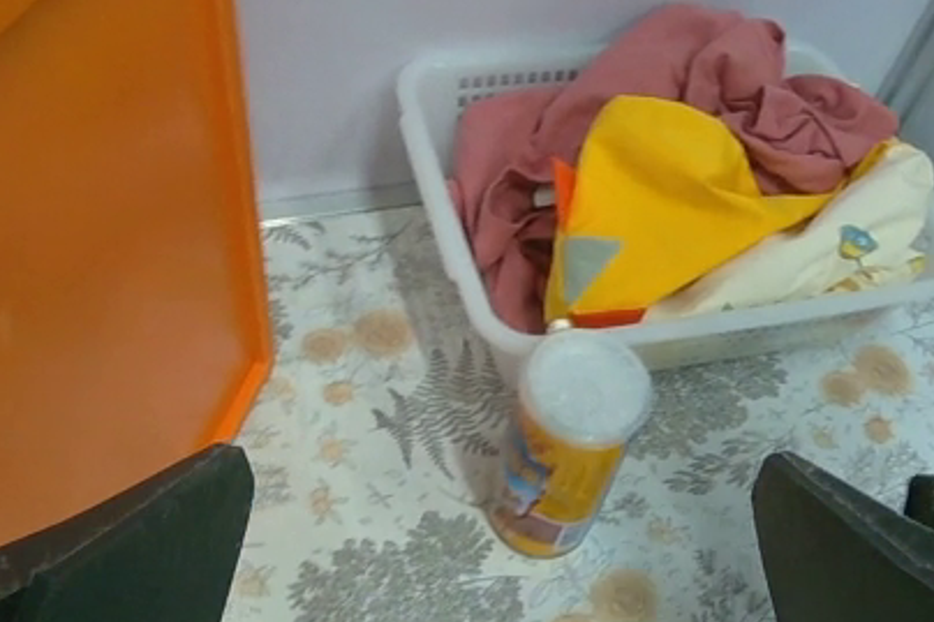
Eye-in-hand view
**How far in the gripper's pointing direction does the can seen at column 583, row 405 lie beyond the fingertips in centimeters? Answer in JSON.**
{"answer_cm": 17.9}

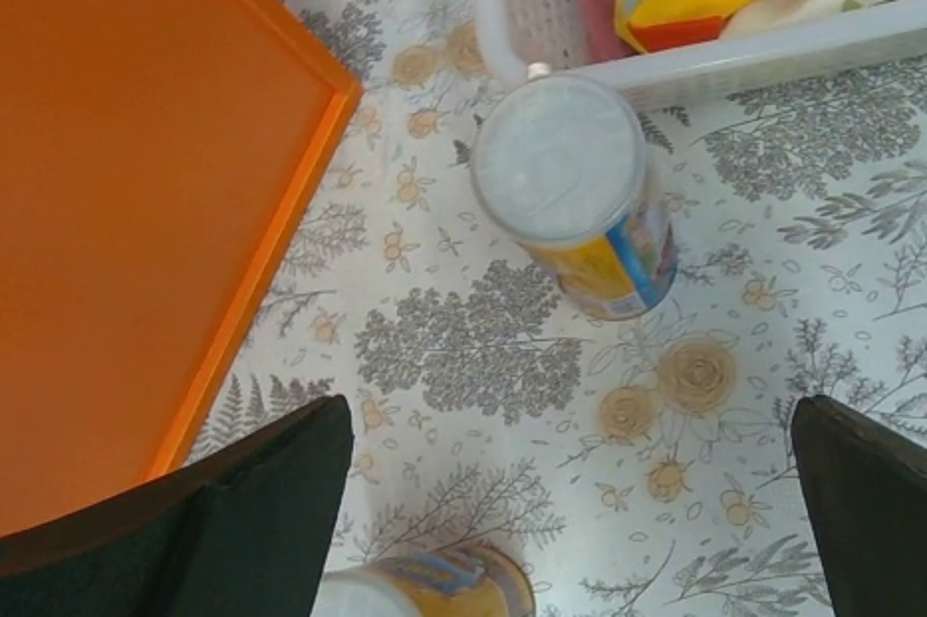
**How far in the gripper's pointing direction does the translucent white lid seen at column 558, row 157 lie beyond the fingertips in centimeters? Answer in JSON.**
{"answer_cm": 14.4}

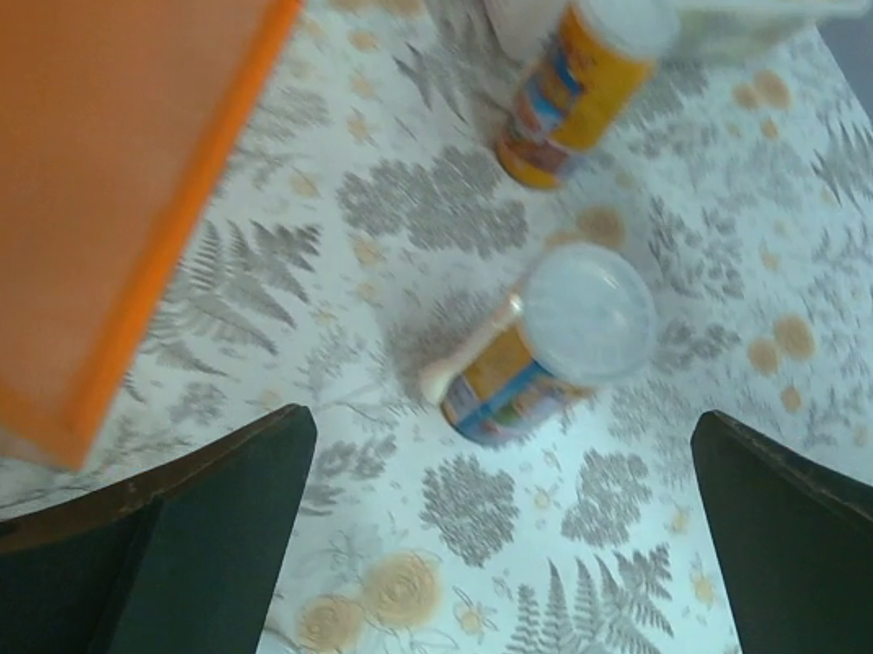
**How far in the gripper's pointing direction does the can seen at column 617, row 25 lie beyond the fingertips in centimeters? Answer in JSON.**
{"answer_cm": 27.5}

